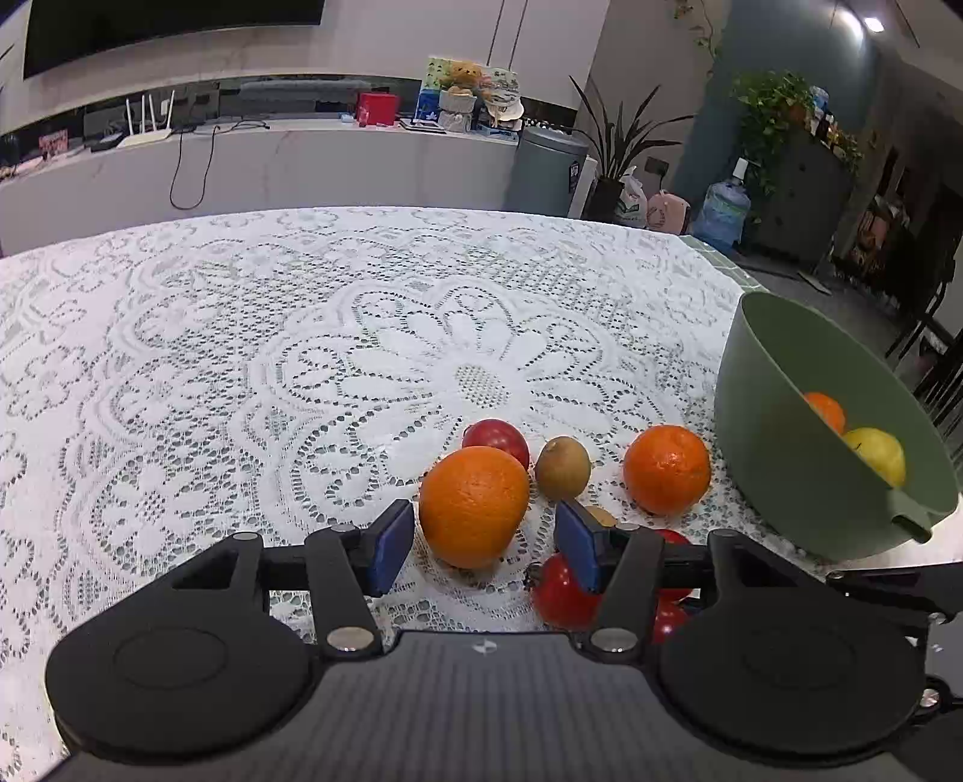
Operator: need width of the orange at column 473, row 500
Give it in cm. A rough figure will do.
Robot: 3 cm.
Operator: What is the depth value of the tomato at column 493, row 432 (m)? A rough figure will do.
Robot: 0.19 m.
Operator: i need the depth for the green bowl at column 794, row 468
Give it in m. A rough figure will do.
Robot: 0.17 m.
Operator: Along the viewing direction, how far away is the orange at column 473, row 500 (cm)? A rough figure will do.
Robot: 14 cm.
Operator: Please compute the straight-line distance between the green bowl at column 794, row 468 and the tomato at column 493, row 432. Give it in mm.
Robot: 143 mm.
